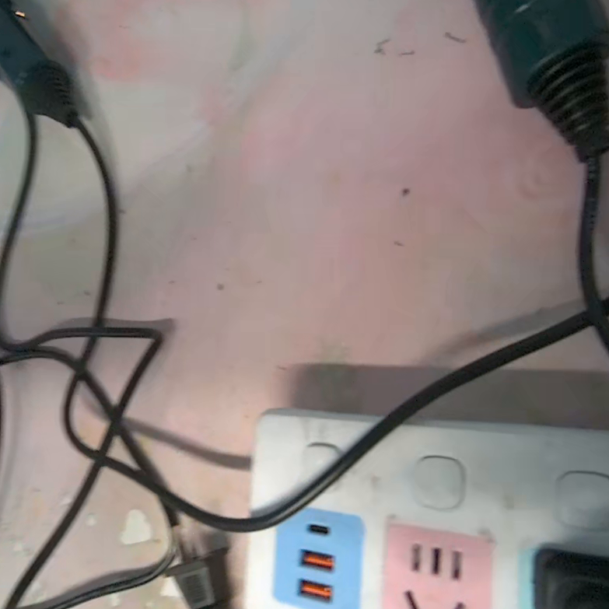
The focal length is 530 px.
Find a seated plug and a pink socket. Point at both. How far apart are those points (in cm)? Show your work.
Seated plug: pixel (586, 597), depth ≈ 13.2 cm
Pink socket: pixel (435, 586), depth ≈ 17.1 cm
Gap in the image plane ≈ 2.9 cm
Depth gap = 17.1 − 13.2 = 3.9 cm
Straight-line distance = √(gap in the image plane² + depth gap²) = √(2.9² + 3.9²) = 4.9 cm
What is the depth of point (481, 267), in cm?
20.0
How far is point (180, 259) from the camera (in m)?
0.273
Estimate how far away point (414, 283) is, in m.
0.212
